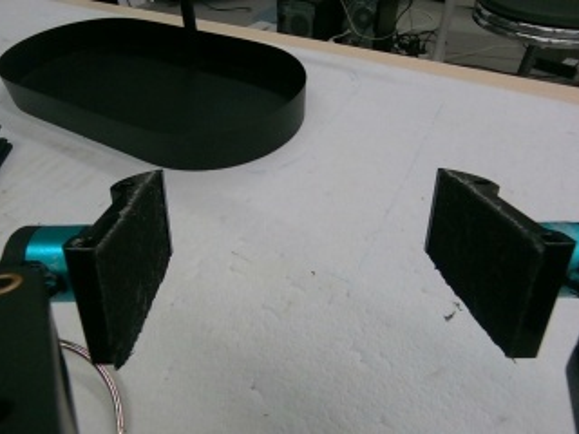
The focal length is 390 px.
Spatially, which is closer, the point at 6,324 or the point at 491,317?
the point at 6,324

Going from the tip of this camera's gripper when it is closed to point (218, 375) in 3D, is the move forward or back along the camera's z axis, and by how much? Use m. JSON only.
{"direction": "forward", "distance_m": 0.056}

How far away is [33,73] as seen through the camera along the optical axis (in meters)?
0.382

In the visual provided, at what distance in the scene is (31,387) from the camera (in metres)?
0.048

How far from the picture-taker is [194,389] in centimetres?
16.4

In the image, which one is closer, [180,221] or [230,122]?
[180,221]

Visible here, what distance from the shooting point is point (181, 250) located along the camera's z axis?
21.8 cm

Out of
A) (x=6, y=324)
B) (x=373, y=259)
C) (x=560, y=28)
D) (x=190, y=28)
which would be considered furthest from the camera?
(x=560, y=28)

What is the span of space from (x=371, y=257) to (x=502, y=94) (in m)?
0.223

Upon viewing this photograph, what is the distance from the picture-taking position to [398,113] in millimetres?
322

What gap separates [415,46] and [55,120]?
1897 mm

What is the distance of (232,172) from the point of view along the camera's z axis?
0.267 m

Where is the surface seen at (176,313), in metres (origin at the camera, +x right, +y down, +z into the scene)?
(-0.055, 0.047, 0.190)

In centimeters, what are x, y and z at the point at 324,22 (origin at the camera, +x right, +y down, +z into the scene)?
(13.8, -77.2, 156.4)

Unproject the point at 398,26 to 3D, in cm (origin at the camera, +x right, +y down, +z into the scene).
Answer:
(55.7, -97.7, 203.6)

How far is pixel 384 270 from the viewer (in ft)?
0.684

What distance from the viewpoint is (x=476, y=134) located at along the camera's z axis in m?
0.298

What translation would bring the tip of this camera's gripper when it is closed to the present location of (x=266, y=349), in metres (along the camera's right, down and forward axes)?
(-0.013, 0.053, 0.064)

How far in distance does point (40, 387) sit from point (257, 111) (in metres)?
0.297

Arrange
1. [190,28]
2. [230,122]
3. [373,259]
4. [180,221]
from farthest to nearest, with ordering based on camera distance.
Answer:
[190,28] → [230,122] → [180,221] → [373,259]

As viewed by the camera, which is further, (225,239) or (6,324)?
(225,239)

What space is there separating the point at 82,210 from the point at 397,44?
190.6cm

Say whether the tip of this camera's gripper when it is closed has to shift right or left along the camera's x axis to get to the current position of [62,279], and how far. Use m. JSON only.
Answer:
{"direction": "left", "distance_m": 0.048}

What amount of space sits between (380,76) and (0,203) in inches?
12.68

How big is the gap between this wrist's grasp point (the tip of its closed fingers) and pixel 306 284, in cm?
9.4

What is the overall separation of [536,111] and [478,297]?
11.56 inches

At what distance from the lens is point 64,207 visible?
9.58 inches
